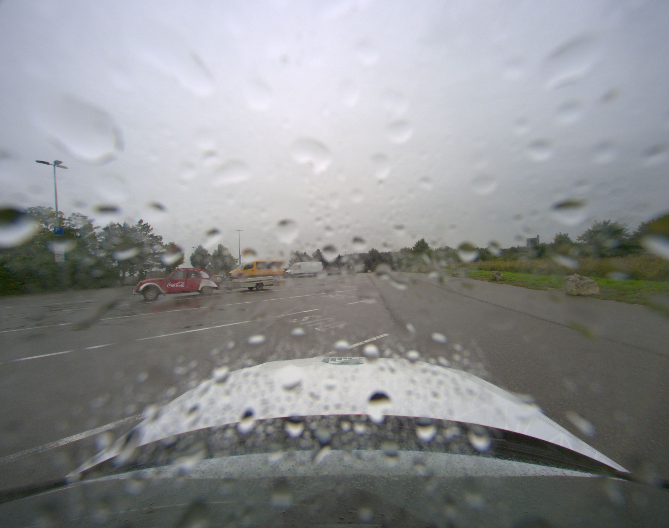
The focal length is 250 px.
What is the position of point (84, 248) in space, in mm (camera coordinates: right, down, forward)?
(-46961, -2598, 46048)

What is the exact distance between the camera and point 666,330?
4.35 metres

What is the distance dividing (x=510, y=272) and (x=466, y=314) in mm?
12609

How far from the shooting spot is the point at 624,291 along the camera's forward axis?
7.76 m

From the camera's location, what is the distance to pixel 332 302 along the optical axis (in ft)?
31.4

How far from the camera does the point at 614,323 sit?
500cm

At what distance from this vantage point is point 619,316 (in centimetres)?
540

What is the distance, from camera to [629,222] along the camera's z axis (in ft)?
141

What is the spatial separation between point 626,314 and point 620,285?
165 inches

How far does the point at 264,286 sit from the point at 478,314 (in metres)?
12.0

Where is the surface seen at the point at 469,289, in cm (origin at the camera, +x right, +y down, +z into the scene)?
(604, 122, 1162)

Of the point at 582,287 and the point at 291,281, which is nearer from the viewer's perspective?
the point at 582,287

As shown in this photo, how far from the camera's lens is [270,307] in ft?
29.4

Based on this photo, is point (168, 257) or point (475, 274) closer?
point (475, 274)

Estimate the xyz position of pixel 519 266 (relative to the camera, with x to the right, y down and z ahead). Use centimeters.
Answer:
(1191, 27, 1654)

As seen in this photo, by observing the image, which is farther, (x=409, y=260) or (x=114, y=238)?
(x=409, y=260)

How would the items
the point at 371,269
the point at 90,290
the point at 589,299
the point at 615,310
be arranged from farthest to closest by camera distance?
the point at 371,269, the point at 90,290, the point at 589,299, the point at 615,310

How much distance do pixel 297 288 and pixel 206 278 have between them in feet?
16.8

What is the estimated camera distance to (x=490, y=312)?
668cm

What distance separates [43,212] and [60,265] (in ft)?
122

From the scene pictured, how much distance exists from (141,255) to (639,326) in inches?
1362

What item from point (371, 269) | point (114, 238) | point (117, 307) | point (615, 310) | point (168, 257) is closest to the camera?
point (615, 310)

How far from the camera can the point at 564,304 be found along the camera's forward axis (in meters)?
7.00
